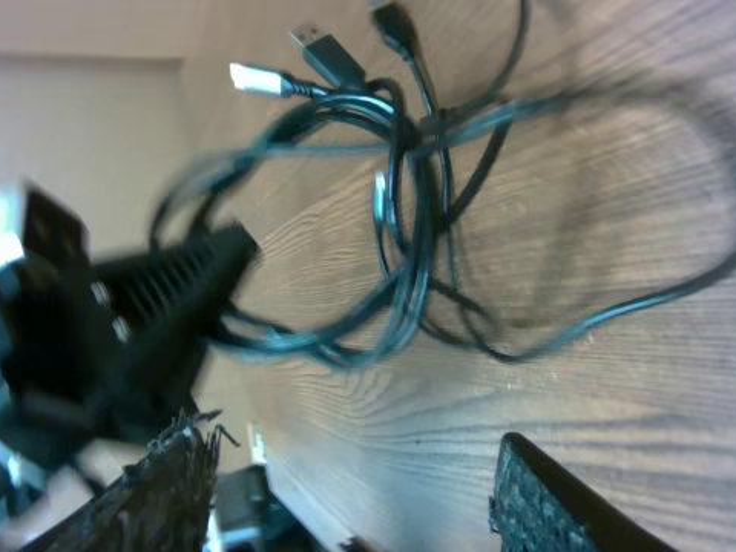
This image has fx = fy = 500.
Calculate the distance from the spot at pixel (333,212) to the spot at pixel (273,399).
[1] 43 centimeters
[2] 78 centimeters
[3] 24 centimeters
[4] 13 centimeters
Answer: [1] 43 centimeters
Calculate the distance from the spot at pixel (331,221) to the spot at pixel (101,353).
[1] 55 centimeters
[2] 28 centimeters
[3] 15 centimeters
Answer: [2] 28 centimeters
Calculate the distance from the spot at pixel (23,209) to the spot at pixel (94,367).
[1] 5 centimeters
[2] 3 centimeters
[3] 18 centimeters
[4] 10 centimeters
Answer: [4] 10 centimeters
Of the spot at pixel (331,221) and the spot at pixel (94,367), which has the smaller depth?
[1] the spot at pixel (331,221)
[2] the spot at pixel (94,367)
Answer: [2] the spot at pixel (94,367)
